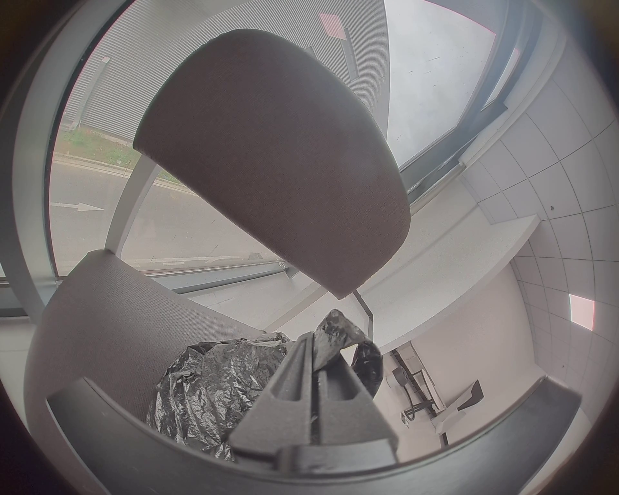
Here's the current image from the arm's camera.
1. Find which of the spot at pixel (372, 185) and the spot at pixel (344, 129) lies farther from the camera.
the spot at pixel (372, 185)
2. Looking at this photo, is the spot at pixel (314, 208) or the spot at pixel (342, 306) farther from where the picture was taken?
the spot at pixel (342, 306)
3. The spot at pixel (341, 150) vs the spot at pixel (222, 127): is the first one farther from the camera?
yes
4. How far off is the spot at pixel (376, 283) from whoever took this picture?
roughly 2803 mm
